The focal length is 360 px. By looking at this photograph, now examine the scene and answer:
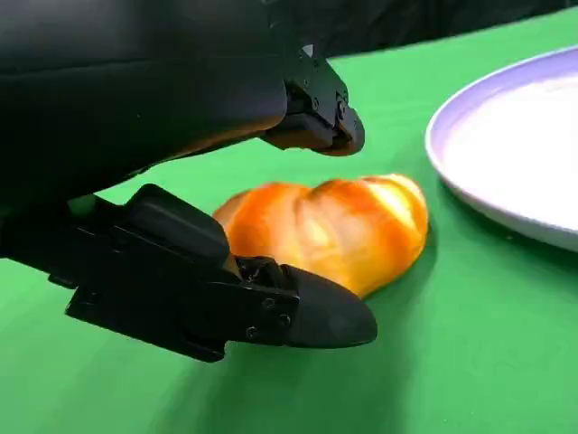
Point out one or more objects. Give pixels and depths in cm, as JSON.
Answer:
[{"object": "roll", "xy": [334, 231], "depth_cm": 13.5}, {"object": "plate", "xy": [515, 146], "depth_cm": 20.0}]

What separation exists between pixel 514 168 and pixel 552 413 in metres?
0.127

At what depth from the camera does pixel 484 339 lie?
11.9 centimetres

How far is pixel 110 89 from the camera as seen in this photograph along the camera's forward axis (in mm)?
58

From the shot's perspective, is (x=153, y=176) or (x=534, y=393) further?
(x=153, y=176)

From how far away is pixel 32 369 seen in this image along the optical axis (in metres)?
0.179

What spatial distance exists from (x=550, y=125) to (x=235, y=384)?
0.221 m

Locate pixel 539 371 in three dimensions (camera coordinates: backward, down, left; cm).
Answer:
(-10.5, 4.6, -7.4)

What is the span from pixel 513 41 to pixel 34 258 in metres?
0.446

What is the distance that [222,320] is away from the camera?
0.273 ft

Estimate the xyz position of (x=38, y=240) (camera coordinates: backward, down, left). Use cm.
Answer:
(-7.0, 0.4, 5.1)

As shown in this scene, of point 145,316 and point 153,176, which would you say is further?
point 153,176

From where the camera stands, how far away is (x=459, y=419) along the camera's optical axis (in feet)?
0.334

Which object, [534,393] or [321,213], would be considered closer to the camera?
[534,393]

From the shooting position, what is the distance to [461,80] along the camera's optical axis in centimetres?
31.9

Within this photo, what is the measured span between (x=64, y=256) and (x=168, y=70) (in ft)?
0.141

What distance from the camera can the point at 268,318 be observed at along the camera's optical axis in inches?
3.37

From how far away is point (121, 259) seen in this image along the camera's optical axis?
0.074 m
